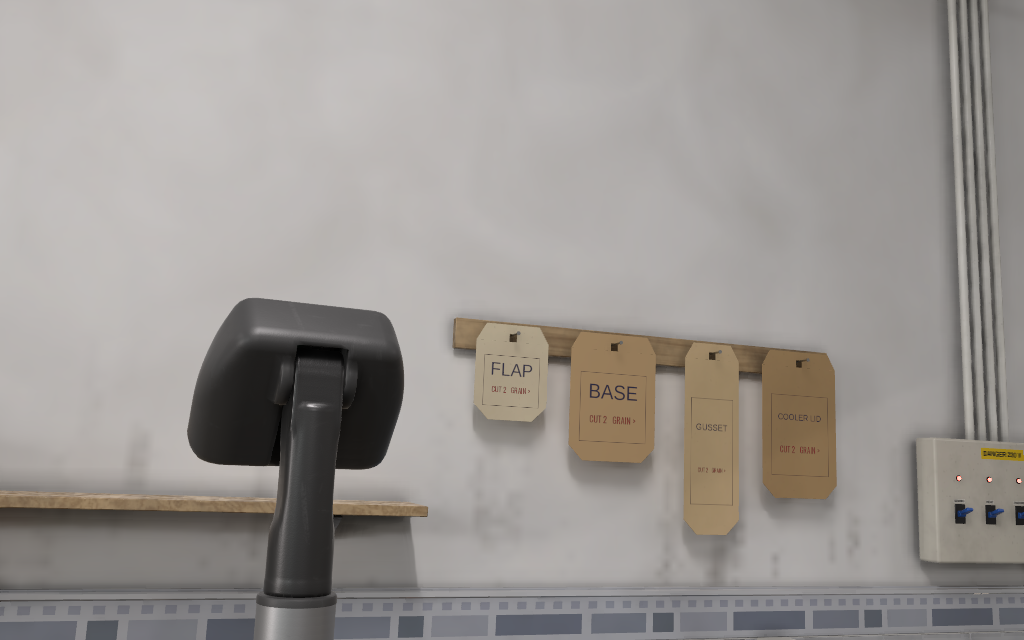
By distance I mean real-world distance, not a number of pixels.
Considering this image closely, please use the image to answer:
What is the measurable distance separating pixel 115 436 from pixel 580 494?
88.2 centimetres

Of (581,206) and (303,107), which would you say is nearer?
(303,107)

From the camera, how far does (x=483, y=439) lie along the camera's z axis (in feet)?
5.745

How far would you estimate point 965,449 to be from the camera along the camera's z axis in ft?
6.729

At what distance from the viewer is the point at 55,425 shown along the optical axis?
1.508 m

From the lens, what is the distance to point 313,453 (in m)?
0.588

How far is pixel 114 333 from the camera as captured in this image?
1558 millimetres

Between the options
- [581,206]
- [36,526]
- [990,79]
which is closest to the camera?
[36,526]

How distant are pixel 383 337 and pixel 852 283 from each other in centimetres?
173.4

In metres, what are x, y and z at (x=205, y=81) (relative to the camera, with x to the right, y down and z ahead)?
(-0.579, -0.450, 1.671)

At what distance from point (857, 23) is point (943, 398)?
3.128 feet

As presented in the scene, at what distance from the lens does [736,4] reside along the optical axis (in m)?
2.105

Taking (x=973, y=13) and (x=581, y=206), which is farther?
(x=973, y=13)

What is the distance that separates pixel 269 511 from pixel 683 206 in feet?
3.609

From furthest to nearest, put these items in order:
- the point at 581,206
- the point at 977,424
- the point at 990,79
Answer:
the point at 990,79
the point at 977,424
the point at 581,206

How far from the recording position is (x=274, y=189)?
1.685 meters

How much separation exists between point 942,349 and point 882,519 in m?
0.453

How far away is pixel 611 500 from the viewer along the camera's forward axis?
1.822 m

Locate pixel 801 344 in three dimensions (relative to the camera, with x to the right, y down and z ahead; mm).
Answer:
(664, 56, 2029)

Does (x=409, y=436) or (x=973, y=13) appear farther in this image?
(x=973, y=13)

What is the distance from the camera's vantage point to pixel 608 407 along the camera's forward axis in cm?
179.3

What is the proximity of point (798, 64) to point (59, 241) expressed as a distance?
166.9 cm

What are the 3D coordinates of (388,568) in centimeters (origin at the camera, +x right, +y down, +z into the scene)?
(-23.1, 46.5, 165.6)
